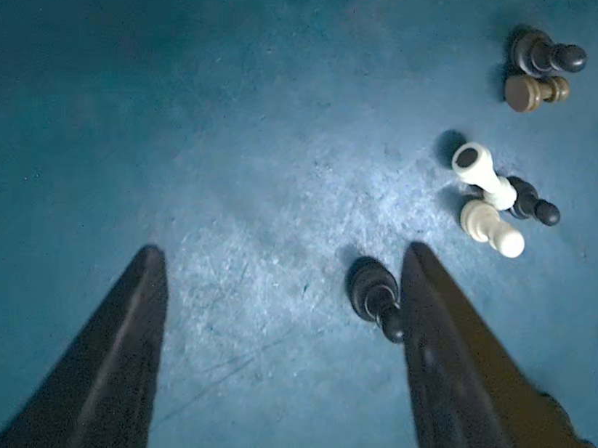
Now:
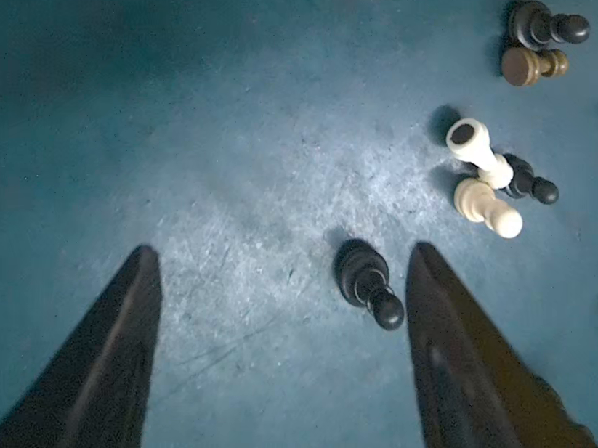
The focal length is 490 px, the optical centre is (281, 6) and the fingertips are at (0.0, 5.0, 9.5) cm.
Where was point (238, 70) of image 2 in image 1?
[255, 98]
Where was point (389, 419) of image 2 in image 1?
[399, 431]
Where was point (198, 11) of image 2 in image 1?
[217, 44]
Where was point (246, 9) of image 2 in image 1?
[262, 41]
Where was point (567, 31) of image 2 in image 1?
[565, 60]
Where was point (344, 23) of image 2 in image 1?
[353, 53]
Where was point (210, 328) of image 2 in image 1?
[230, 339]
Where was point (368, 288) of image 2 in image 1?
[377, 303]
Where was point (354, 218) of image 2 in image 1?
[364, 237]
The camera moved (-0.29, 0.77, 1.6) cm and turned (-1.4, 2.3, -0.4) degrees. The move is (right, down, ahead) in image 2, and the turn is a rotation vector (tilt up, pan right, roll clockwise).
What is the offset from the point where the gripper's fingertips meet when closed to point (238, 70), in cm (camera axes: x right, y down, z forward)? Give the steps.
Same point in image 1: (255, 98)
Lens distortion: small, but non-square pixels can throw off triangulation
Depth by eye: about 18.9 cm
Right of the camera: about -1.6 cm
Down from the camera: about 2.3 cm
Offset = (right, down, depth) - fingertips = (-1.6, 2.3, 18.9) - (0.0, 5.0, 9.5) = (-1.6, -2.7, 9.4) cm
Would closing now pinch that exact spot? no
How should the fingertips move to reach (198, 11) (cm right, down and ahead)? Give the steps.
Same point in image 1: (217, 44)
Lens distortion: small, but non-square pixels can throw off triangulation
Depth by eye: about 18.6 cm
Right of the camera = (x - centre x) * depth / focal length = (198 - 281) * 18.6 / 490 = -3.2 cm
Down from the camera = (y - centre y) * depth / focal length = (11 - 6) * 18.6 / 490 = 0.2 cm
Offset = (right, down, depth) - fingertips = (-3.2, 0.2, 18.6) - (0.0, 5.0, 9.5) = (-3.2, -4.8, 9.1) cm
Would closing now pinch that exact spot? no
